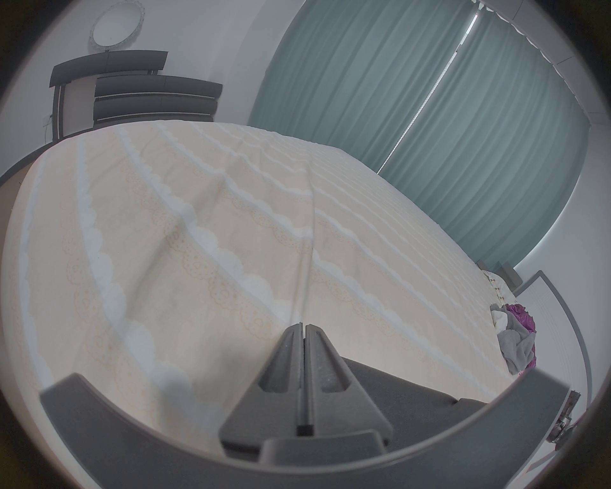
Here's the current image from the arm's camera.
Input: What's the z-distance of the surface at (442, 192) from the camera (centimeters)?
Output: It's roughly 110.6 cm from the lens.
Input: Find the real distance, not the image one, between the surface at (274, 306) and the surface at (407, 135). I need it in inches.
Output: Around 63.4 in, point to point.
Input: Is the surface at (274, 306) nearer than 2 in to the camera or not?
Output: no
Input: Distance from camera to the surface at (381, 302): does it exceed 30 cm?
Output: no
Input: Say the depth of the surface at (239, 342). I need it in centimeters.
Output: The camera is 8.4 cm from the surface at (239, 342).
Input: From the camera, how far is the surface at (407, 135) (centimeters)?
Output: Depth: 107.4 cm.
